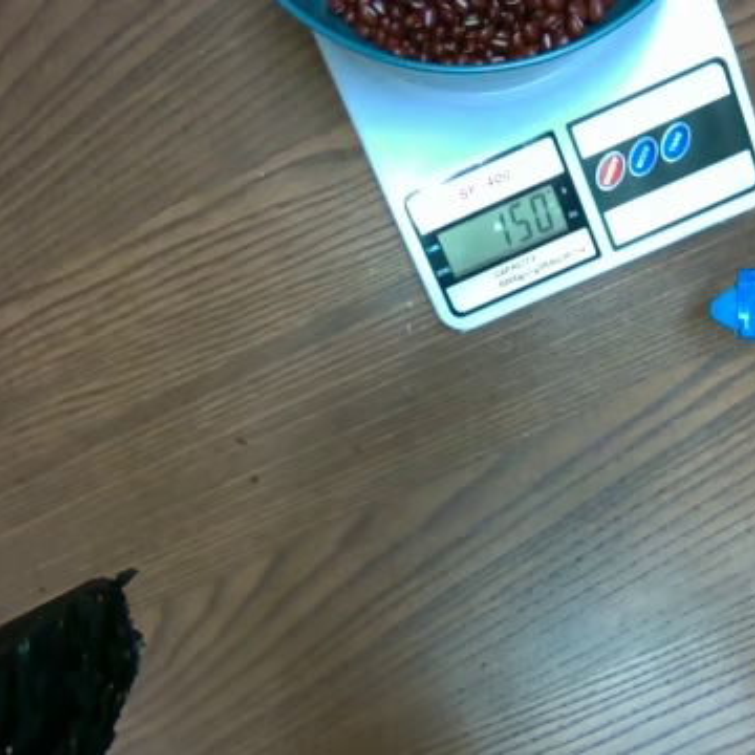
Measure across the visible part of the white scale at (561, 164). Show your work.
True size ≈ 15.3 cm
Edge pixels: (383, 190), (730, 42)
Size in the image = √((730 - 383)² + (190 - 42)²) = 377 px
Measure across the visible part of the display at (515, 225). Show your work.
True size ≈ 5.2 cm
Edge pixels: (447, 255), (560, 206)
Size in the image = √((560 - 447)² + (255 - 206)²) = 123 px
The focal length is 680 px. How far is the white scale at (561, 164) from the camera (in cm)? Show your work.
Depth = focal length × true size / size in the image = 680 × 15.3 / 377 = 27.6 cm
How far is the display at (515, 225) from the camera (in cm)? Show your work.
Depth = focal length × true size / size in the image = 680 × 5.2 / 123 = 28.7 cm
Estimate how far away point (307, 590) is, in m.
0.330
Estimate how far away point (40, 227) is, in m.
0.312
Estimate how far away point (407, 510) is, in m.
0.323
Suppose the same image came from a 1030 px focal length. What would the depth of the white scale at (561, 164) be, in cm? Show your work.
Depth = focal length × true size / size in the image = 1030 × 15.3 / 377 = 41.8 cm
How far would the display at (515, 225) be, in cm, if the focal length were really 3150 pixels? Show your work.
Depth = focal length × true size / size in the image = 3150 × 5.2 / 123 = 133.2 cm
